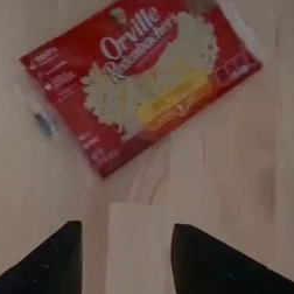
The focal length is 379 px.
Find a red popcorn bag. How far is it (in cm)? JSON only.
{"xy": [139, 65], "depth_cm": 29.0}
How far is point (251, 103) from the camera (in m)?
0.31
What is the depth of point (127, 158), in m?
0.29
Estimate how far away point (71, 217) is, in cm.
27.8
